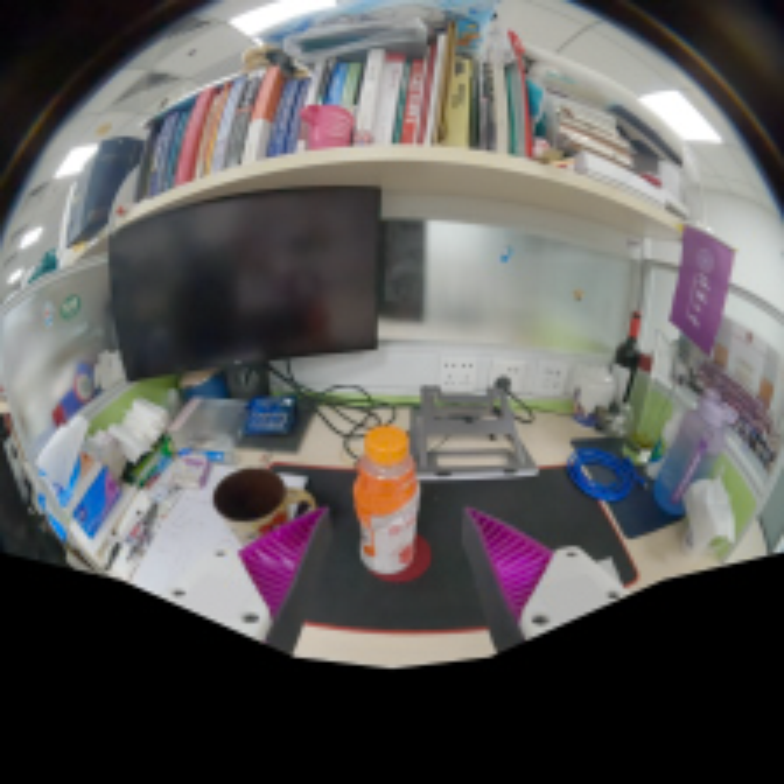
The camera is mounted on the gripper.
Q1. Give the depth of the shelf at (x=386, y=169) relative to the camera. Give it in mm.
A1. approx. 347 millimetres

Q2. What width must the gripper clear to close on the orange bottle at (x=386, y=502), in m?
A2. approx. 0.057 metres

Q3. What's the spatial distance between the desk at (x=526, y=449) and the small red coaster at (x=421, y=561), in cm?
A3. approx. 31.7 centimetres

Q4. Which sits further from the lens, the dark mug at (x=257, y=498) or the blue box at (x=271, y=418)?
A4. the blue box

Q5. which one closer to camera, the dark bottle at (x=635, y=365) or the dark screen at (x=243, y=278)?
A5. the dark screen

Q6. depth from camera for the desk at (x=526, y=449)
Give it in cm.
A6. approx. 54.5 centimetres

